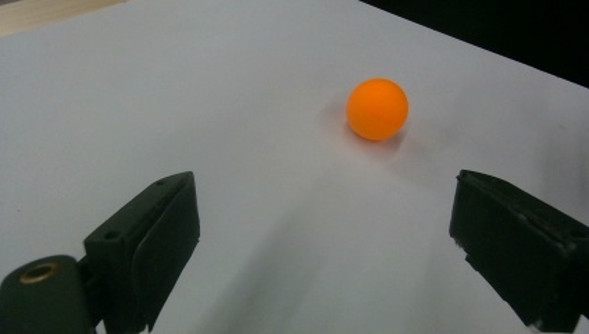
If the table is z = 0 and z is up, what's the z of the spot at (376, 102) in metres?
Its height is 0.031 m.
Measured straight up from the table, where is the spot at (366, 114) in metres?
It's 0.025 m up.
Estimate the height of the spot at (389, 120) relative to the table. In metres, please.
It's 0.024 m up.
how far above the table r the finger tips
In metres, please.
I'd estimate 0.053 m.
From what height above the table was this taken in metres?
The camera is at 0.144 m.
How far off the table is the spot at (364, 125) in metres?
Its height is 0.017 m.
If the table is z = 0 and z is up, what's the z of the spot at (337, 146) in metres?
It's 0.000 m up.
